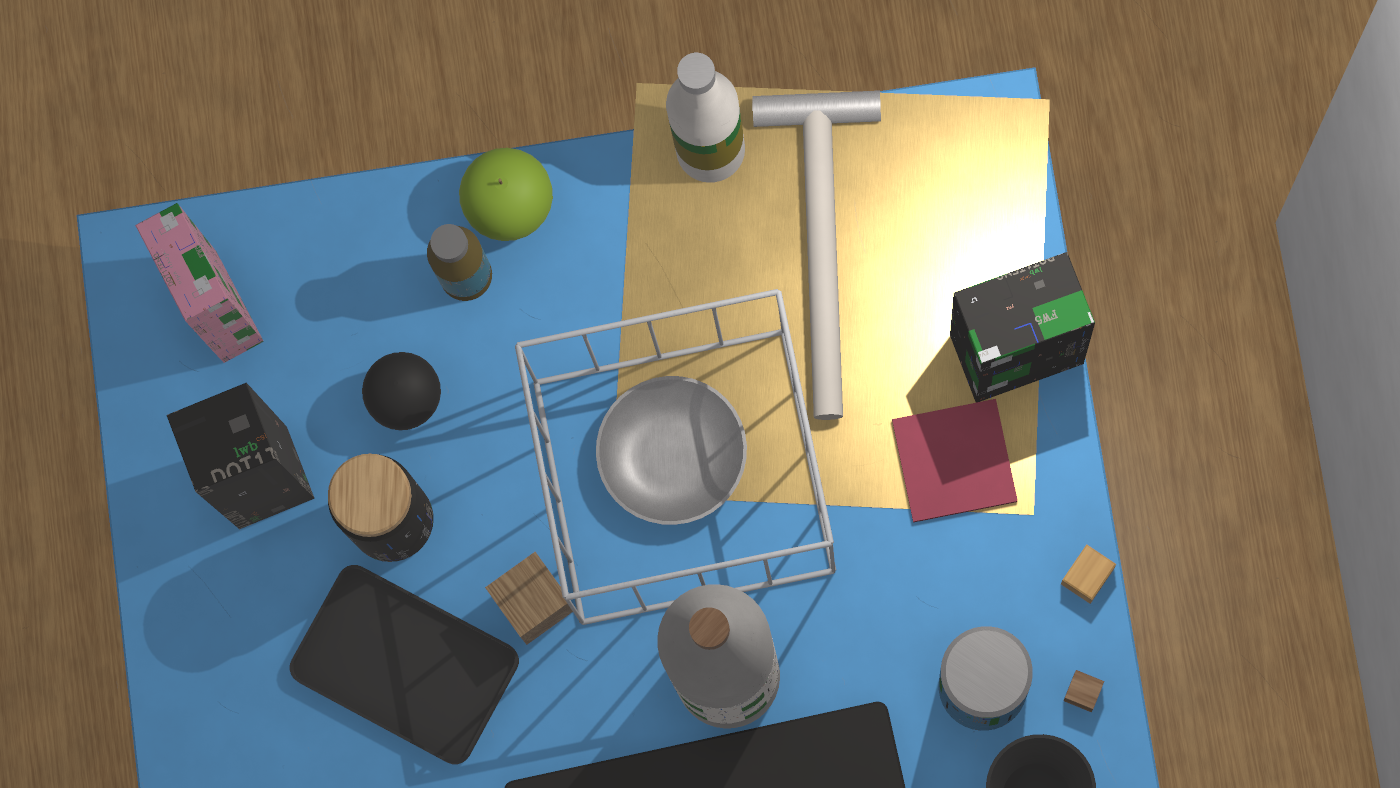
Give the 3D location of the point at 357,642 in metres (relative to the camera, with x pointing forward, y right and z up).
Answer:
(2.822, -0.290, -0.210)

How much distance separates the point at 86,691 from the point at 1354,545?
135.7cm

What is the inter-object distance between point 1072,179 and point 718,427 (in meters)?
0.945

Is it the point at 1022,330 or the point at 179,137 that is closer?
the point at 1022,330

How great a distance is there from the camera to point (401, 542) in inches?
108.84

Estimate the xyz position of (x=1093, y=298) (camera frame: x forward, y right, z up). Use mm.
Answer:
(3627, 428, 104)

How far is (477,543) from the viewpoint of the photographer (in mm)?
2837

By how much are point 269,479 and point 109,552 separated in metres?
0.955

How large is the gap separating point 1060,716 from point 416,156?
1228mm

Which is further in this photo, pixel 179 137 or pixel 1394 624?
pixel 179 137

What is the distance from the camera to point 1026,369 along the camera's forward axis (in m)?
2.771

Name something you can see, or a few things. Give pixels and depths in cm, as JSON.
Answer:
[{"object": "block", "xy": [1088, 574], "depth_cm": 277.7}]

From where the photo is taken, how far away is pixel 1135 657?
2788 mm

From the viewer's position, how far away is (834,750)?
277.3 cm

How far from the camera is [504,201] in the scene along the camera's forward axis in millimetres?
2822

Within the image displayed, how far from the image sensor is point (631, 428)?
2.842 metres

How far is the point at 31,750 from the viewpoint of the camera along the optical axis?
3.590 m

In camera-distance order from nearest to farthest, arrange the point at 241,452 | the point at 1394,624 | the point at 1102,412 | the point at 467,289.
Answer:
the point at 241,452 < the point at 467,289 < the point at 1394,624 < the point at 1102,412
